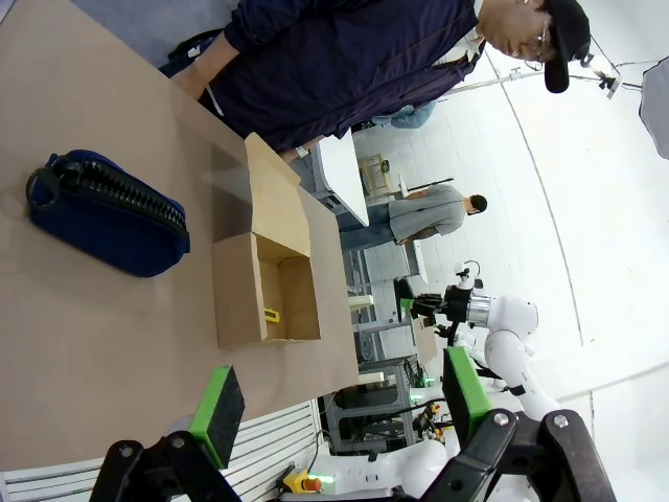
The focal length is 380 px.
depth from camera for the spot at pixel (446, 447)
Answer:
259.4 cm.
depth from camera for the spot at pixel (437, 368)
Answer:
321.4 cm.
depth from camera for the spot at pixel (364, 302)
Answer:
171.0 cm.
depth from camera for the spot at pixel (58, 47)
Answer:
35.2 cm.
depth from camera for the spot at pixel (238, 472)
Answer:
73.1 cm.
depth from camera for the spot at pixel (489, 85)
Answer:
449.8 cm.
